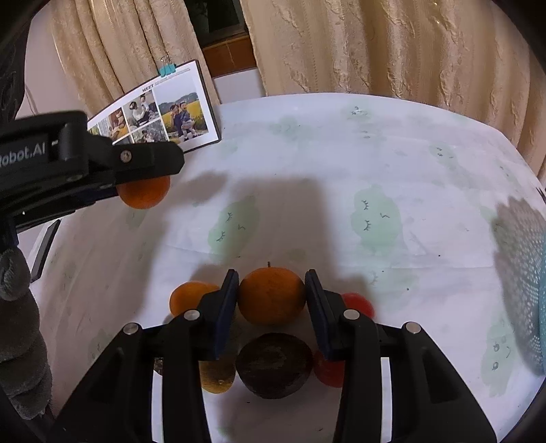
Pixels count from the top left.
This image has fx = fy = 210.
From the lens, the surface at x=212, y=266 is about 6 in away.
The range from the camera to the surface at x=152, y=320 is 5 in.
The surface at x=302, y=263 appears at a camera distance of 6 in.
The surface at x=308, y=243 lies at roughly 6 in from the camera.
